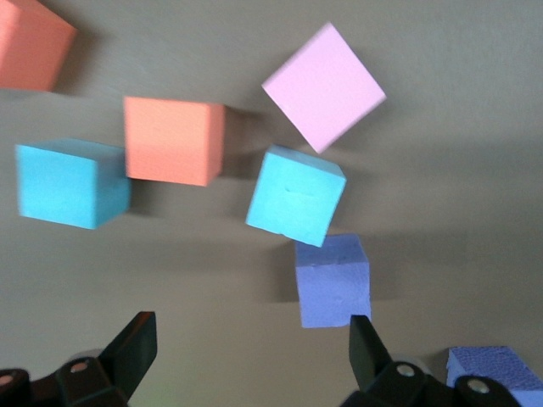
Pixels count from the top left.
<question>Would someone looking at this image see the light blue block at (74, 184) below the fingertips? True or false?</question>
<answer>False.</answer>
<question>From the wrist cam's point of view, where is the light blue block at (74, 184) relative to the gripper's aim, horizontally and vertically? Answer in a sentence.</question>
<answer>Translate 146 millimetres to the left and 72 millimetres up.</answer>
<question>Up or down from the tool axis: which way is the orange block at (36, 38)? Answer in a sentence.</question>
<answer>To aim directly at the orange block at (36, 38), the end effector must shift, in its own frame, up.</answer>
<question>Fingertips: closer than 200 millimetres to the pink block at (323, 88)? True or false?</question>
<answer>true</answer>
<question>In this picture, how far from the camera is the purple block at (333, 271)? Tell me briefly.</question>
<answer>Depth: 262 millimetres.</answer>
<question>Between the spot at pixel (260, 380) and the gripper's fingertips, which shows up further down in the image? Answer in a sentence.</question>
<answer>In the image, the spot at pixel (260, 380) appears further down.</answer>
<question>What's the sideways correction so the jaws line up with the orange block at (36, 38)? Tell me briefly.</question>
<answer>Should be 169 millimetres to the left.</answer>
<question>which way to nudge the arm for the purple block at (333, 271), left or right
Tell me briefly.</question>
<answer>The purple block at (333, 271)? right.</answer>
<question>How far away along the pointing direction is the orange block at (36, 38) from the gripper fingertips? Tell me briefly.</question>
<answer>Something like 99 millimetres.</answer>
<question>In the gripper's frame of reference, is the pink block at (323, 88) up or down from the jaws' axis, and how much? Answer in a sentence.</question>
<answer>The up/down move of the end effector in its own frame that lines it up with the pink block at (323, 88) is 136 millimetres up.</answer>
